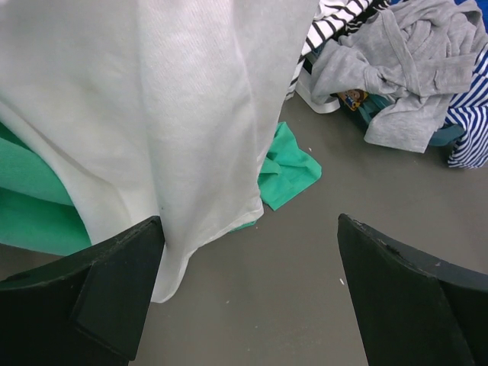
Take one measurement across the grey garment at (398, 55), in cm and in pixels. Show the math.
True size: about 14.8 cm
Edge pixels: (360, 28), (452, 94)
Size in pixels = sqrt((452 - 360)^2 + (94 - 28)^2) = 113 px
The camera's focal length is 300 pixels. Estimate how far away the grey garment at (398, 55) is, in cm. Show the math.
Depth = focal length * true size / size in pixels = 300 * 14.8 / 113 = 39.3 cm
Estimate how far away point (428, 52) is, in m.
0.376
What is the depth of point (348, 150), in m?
0.450
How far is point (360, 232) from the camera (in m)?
0.117
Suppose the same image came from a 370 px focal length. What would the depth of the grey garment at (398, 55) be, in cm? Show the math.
Depth = focal length * true size / size in pixels = 370 * 14.8 / 113 = 48.5 cm
